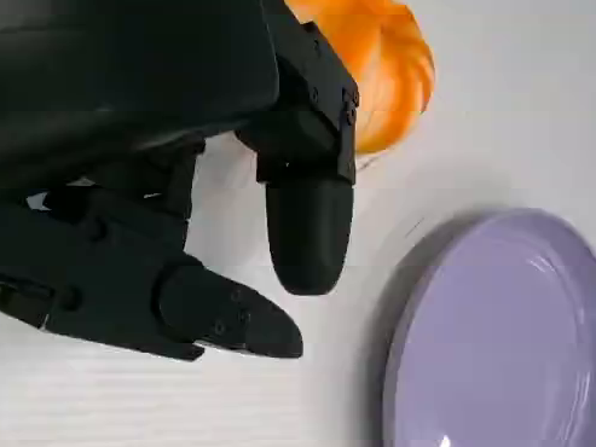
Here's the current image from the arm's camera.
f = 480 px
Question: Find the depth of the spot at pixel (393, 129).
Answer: Around 20.8 centimetres.

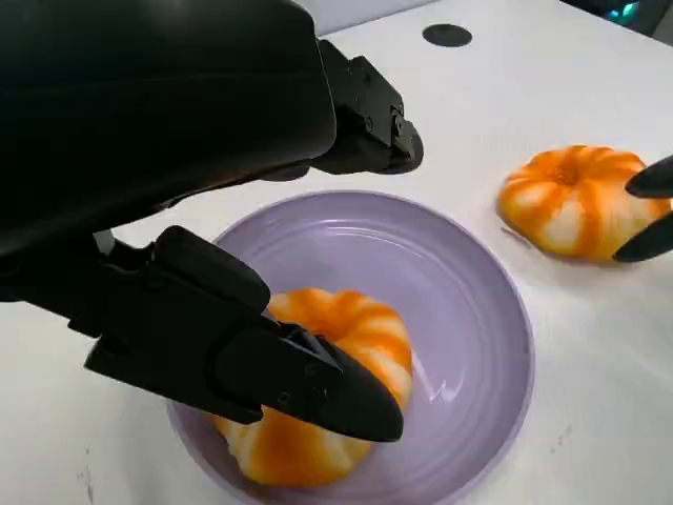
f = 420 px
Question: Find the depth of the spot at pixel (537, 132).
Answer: Around 35.1 centimetres.

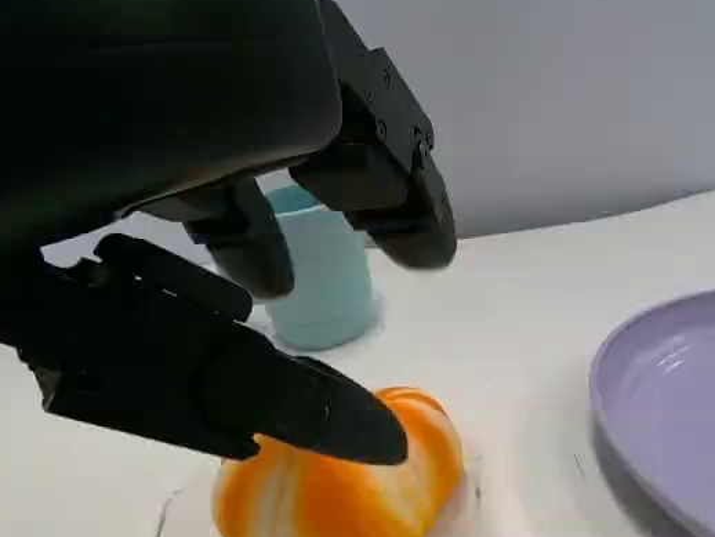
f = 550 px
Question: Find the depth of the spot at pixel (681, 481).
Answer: Around 20.4 centimetres.

